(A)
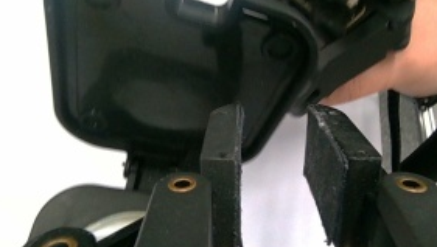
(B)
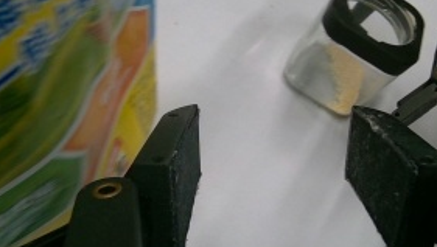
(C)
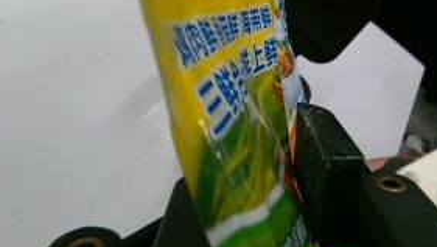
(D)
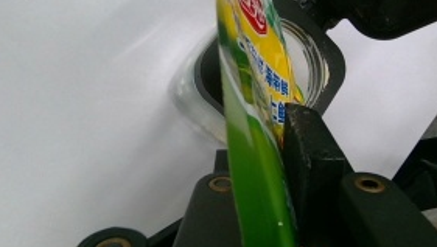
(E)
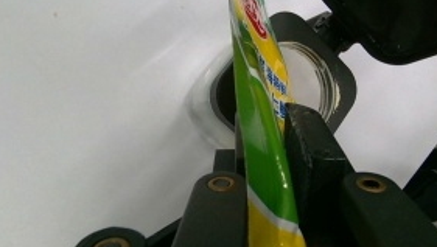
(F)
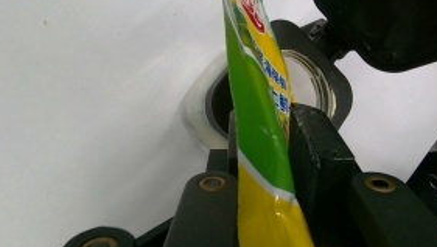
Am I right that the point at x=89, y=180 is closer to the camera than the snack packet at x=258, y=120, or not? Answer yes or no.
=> No
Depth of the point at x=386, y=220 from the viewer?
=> About 0.062m
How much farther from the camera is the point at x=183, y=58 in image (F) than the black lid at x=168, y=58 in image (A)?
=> 0.152m
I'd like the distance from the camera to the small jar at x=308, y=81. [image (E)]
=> About 0.202m
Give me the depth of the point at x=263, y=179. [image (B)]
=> About 0.243m
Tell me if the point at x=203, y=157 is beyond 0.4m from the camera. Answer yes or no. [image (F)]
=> No
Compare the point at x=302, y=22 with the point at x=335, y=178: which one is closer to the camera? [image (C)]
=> The point at x=335, y=178
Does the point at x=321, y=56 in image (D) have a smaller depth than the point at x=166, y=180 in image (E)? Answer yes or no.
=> Yes
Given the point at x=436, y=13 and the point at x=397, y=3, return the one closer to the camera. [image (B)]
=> The point at x=397, y=3
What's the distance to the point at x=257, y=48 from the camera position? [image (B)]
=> About 0.301m
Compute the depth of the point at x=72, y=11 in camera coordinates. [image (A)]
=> About 0.089m
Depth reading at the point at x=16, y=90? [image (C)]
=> About 0.274m
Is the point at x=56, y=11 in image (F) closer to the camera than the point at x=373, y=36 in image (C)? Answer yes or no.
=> Yes
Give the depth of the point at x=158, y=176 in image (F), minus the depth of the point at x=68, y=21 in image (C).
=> -0.077m
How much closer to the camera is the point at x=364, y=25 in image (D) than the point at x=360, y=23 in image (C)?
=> 0.056m
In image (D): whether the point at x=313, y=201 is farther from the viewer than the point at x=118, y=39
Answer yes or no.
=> No
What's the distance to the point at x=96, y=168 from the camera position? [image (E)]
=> About 0.235m
